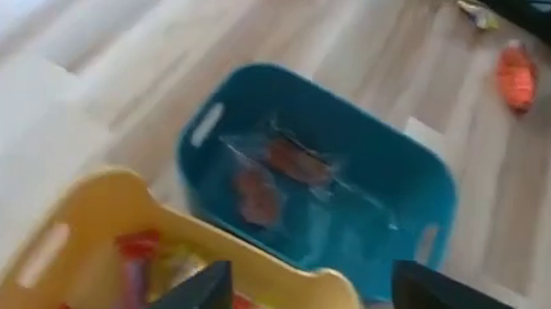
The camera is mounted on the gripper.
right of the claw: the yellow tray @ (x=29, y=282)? no
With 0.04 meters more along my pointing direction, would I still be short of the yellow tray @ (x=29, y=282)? yes
